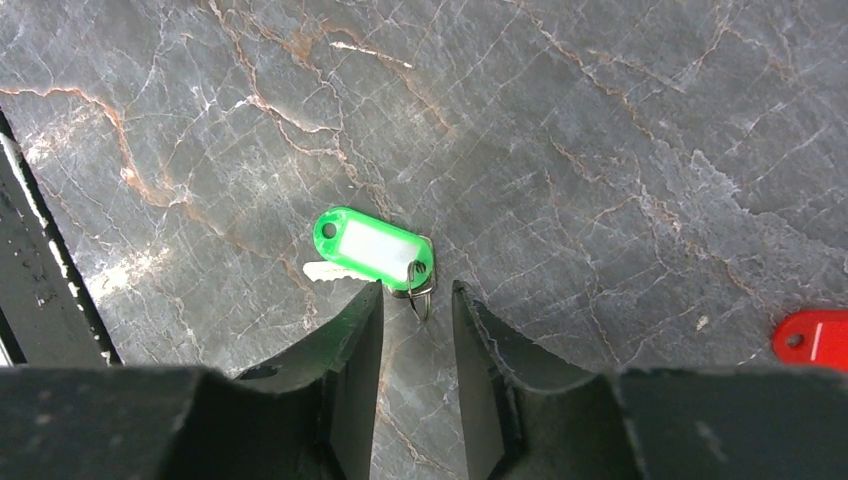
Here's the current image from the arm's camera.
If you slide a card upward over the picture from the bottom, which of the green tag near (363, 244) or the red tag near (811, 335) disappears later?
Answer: the green tag
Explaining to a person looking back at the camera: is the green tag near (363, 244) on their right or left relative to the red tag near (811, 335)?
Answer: right
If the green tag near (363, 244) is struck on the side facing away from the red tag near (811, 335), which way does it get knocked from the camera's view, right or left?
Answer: right
